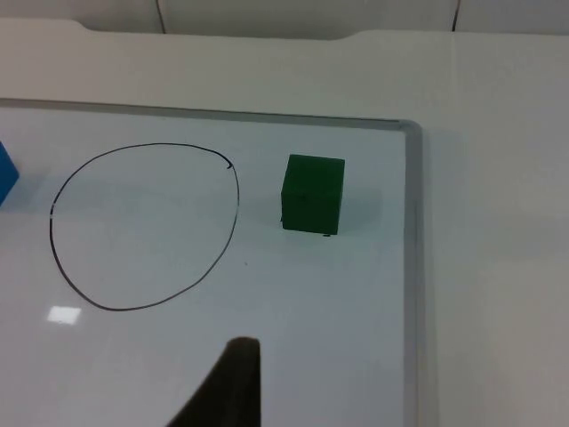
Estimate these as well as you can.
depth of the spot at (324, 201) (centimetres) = 44.6
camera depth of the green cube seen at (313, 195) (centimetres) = 44.5
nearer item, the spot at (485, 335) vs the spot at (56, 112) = spot at (485, 335)
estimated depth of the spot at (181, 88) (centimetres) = 64.5
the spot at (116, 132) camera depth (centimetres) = 59.0
